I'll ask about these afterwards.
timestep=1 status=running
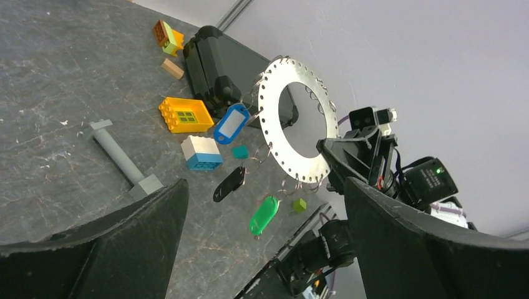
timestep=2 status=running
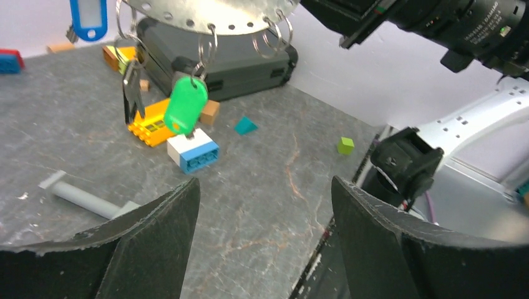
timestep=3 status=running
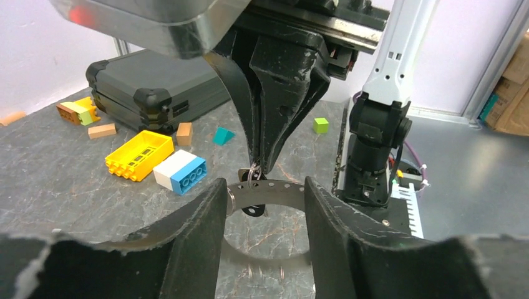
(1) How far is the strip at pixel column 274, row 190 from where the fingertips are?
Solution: around 1.9 in
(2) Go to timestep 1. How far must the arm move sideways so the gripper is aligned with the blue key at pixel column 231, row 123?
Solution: 1.4 in left
